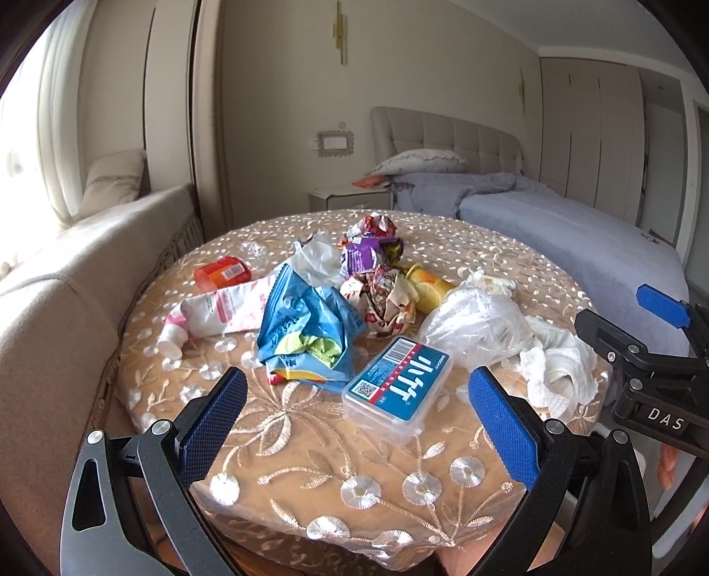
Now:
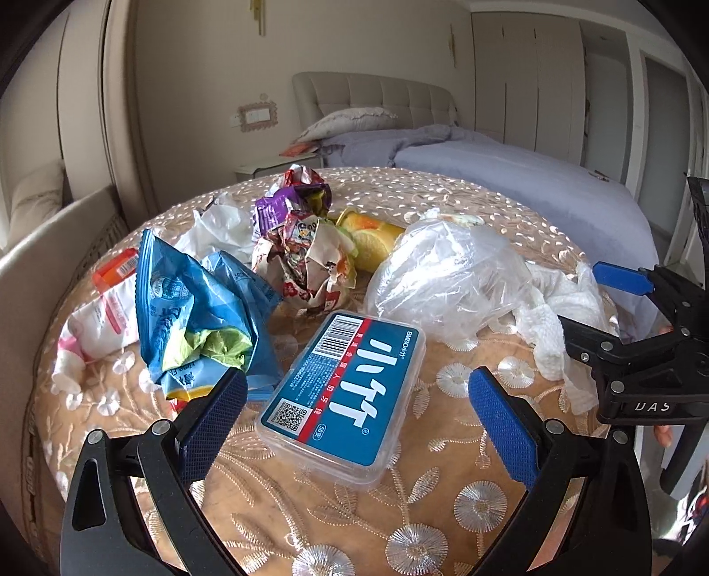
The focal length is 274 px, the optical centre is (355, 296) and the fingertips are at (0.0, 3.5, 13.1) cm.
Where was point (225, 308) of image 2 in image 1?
[329, 325]
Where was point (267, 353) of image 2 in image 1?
[349, 358]
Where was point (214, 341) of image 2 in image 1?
[317, 344]
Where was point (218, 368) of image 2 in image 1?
[314, 361]
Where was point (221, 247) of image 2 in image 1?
[314, 274]
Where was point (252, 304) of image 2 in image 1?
[347, 326]
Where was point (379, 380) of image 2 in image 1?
[420, 378]
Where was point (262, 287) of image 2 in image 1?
[355, 317]
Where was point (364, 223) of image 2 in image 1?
[426, 278]
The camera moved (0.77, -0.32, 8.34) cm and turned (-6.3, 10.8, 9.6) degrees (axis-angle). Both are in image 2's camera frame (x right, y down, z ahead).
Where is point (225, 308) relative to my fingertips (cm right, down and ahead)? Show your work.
Same point in image 1: (329, 325)
Lens distortion: too large to triangulate
Depth by eye ≈ 11.5 cm
Right of the camera ≈ -5.9 cm
Down from the camera ≈ 0.5 cm
Offset = (right, down, depth) - fingertips = (-5.9, 0.5, 11.5) - (0.0, 3.5, 13.1) = (-5.9, -3.0, -1.6) cm
Would closing now pinch that exact spot? no
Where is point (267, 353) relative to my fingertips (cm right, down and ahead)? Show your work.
Same point in image 1: (349, 358)
Lens distortion: too large to triangulate
Depth by eye ≈ 12.9 cm
Right of the camera ≈ -4.3 cm
Down from the camera ≈ 2.8 cm
Offset = (right, down, depth) - fingertips = (-4.3, 2.8, 12.9) - (0.0, 3.5, 13.1) = (-4.3, -0.7, -0.2) cm
Would closing now pinch that exact spot? maybe
